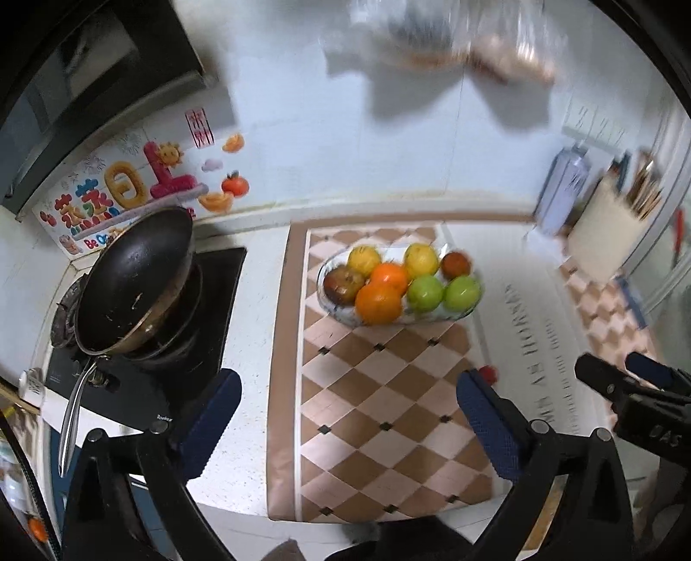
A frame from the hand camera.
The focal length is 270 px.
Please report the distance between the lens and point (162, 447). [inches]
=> around 2.1 in
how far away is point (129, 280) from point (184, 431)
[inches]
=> around 21.6 in
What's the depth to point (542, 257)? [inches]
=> around 18.4 in
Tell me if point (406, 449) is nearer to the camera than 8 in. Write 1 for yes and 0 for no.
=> 0
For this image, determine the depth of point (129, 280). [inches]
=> around 16.5 in
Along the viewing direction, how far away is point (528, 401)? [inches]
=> around 12.4 in
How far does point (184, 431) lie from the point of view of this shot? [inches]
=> around 2.5 in
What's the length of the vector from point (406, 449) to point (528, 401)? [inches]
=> around 8.2 in
